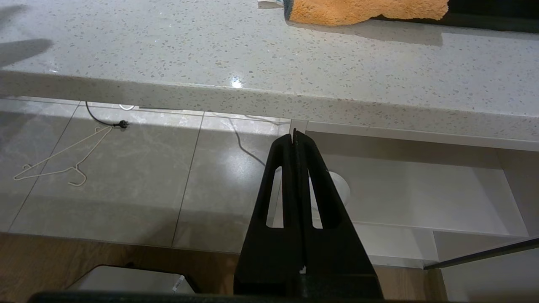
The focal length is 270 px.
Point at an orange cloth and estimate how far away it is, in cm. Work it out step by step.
Pixel: (334, 13)
Endpoints: (284, 13), (445, 13)
Apparent size = 445 − 284 = 161 px
True size ≈ 17.2 cm
Depth = focal length × true size / apparent size = 270 × 17.2 / 161 = 28.8 cm
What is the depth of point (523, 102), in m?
0.261
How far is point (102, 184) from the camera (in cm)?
114.7
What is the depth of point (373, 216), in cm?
57.0
